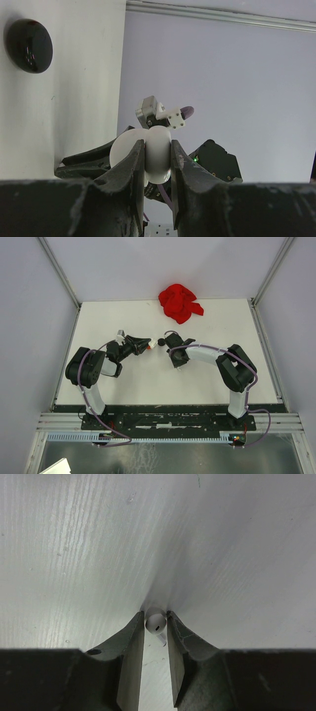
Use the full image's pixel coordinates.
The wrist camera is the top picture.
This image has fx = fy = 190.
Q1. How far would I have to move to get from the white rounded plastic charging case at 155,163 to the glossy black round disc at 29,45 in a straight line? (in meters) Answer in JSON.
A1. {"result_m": 0.149}

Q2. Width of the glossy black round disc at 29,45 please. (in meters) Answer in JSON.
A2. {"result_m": 0.043}

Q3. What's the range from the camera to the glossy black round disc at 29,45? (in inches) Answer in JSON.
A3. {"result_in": 6.5}

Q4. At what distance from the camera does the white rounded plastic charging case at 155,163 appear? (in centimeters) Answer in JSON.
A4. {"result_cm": 13.8}

